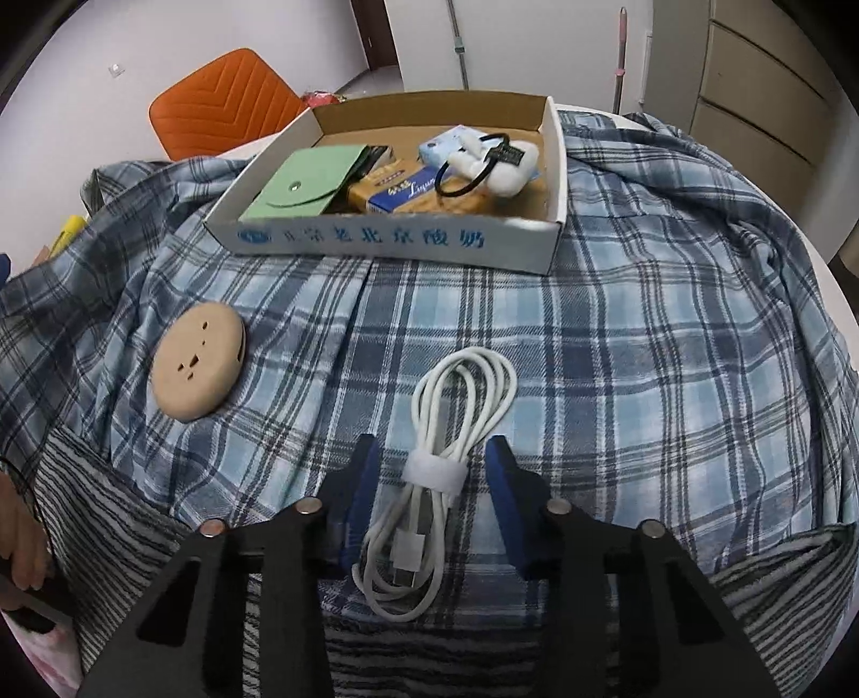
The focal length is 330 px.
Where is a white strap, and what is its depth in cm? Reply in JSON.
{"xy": [428, 471], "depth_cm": 11.7}
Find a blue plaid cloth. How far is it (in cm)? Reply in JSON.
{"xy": [678, 355], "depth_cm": 13.8}
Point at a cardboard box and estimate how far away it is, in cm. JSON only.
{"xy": [517, 238], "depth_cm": 15.0}
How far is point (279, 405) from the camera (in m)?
0.157
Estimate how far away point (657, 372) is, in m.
0.136
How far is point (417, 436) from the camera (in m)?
0.131
